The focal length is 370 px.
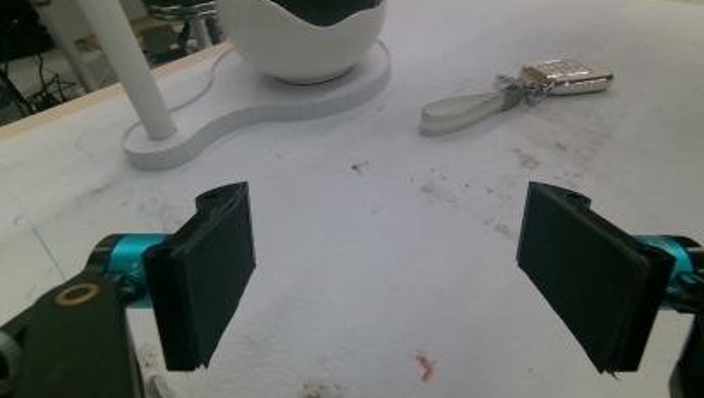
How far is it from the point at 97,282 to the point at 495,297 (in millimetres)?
168

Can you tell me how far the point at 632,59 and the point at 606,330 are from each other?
15.86 inches

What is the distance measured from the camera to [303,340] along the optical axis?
172 millimetres

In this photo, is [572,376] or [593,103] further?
[593,103]

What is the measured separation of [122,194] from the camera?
0.828ft

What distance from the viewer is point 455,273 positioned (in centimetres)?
19.5

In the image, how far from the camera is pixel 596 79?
1.004 ft

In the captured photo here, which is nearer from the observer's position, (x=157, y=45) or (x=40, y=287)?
(x=40, y=287)

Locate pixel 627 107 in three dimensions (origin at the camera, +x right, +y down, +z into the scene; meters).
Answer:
(0.226, -0.075, 0.302)

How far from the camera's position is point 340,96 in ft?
1.016

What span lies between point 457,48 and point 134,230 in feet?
1.158

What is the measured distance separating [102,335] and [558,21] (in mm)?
541

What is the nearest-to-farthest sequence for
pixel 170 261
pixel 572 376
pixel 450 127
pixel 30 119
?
1. pixel 170 261
2. pixel 572 376
3. pixel 450 127
4. pixel 30 119

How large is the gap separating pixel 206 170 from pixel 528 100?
259 millimetres

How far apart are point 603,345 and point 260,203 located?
20.1 cm

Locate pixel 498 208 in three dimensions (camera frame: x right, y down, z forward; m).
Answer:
(0.090, 0.006, 0.227)

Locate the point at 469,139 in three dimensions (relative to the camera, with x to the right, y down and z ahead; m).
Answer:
(0.088, -0.044, 0.279)

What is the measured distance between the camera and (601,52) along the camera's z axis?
378 mm

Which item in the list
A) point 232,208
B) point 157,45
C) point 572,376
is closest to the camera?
point 232,208

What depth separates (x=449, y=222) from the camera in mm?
221

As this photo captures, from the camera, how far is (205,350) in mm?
76

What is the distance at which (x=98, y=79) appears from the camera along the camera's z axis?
182.2 cm

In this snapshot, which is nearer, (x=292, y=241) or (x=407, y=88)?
(x=292, y=241)
